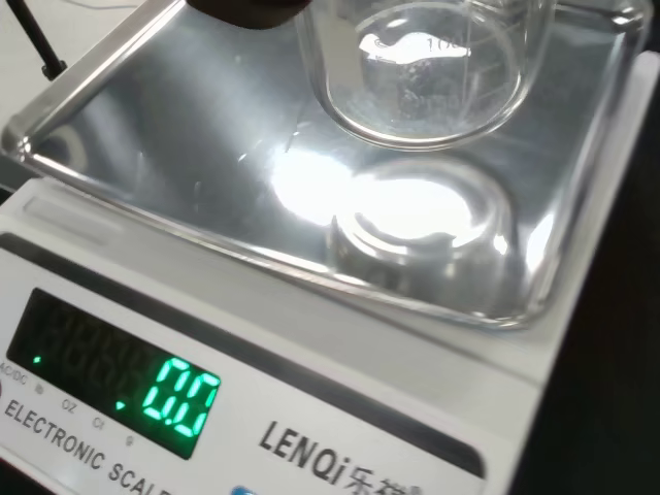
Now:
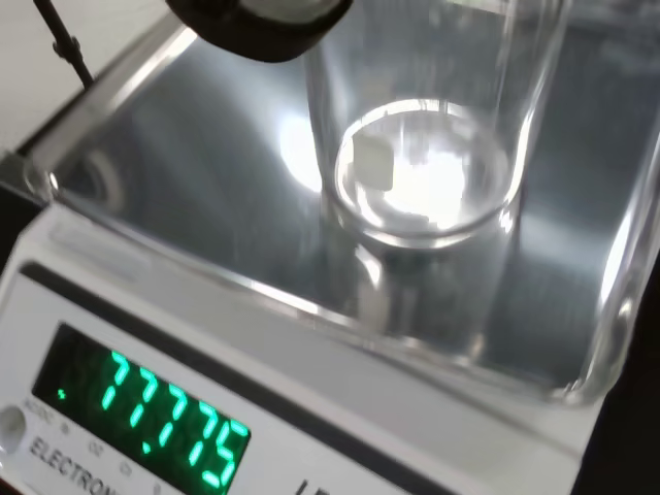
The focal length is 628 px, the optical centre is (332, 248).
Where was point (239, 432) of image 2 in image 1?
[210, 383]
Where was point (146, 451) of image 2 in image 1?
[119, 406]
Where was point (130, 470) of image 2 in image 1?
[103, 424]
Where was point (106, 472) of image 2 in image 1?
[80, 428]
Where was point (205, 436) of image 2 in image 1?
[177, 389]
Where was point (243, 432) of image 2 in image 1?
[214, 382]
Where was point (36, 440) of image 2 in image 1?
[11, 403]
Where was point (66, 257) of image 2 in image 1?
[39, 224]
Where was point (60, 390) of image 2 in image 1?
[35, 353]
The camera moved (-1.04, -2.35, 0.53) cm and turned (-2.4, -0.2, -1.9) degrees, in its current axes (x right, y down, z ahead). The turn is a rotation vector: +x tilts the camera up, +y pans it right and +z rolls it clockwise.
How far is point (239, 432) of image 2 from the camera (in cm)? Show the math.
Same point in image 1: (210, 383)
Lens distortion: small
Corrected for the turn = (210, 383) rotated by (2.4, 0.2, 1.9) degrees = (209, 352)
Parallax in y = 352 - 432 = -80 px
Pixels from centre = 352 - 248 = 104 px
Depth = (focal length * move down - pixels from centre * move ahead) / parallax = (628 * (-2.35) - 104 * 0.53) / (-80) = (-1475.8 - 55.12) / (-80) = -1530.92 / (-80) = 19.1 cm
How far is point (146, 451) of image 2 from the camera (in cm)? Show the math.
Same point in image 1: (119, 406)
Lens distortion: small
Corrected for the turn = (119, 406) rotated by (2.4, 0.2, 1.9) degrees = (119, 371)
Parallax in y = 371 - 451 = -80 px
Pixels from centre = 371 - 248 = 123 px
Depth = (focal length * move down - pixels from centre * move ahead) / parallax = (628 * (-2.35) - 123 * 0.53) / (-80) = (-1475.8 - 65.19) / (-80) = -1540.99 / (-80) = 19.3 cm
